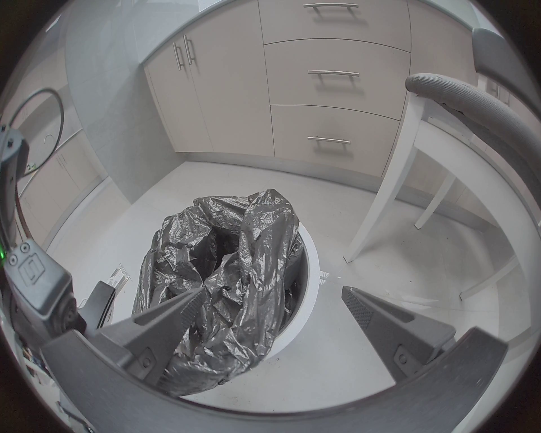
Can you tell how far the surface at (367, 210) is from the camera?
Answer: 20.4 in
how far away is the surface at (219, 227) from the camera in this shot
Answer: 8.5 in
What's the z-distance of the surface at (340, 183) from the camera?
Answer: 25.2 in
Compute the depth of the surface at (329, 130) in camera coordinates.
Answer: 17.7 in
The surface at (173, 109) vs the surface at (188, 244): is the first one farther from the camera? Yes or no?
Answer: Yes
